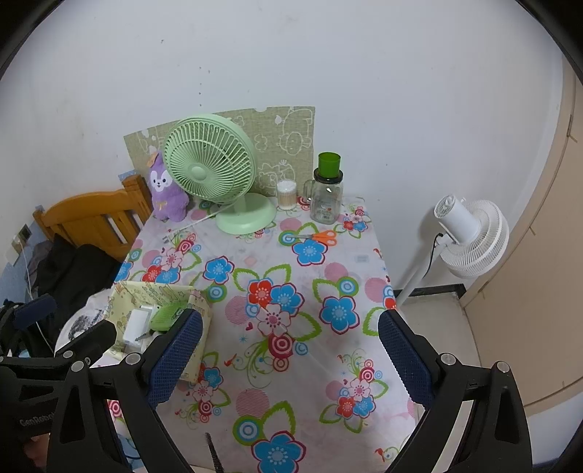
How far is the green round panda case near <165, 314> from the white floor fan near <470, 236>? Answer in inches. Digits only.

33.0

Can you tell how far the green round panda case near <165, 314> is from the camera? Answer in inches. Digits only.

14.1

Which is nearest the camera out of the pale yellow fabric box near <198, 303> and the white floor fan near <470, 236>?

pale yellow fabric box

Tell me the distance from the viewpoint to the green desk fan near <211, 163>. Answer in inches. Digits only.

15.3

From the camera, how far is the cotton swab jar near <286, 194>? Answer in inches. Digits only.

24.1

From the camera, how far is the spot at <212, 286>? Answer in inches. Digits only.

18.8

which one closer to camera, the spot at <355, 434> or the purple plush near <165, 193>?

spot at <355, 434>

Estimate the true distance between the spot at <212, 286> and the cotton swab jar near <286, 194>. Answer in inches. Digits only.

12.5

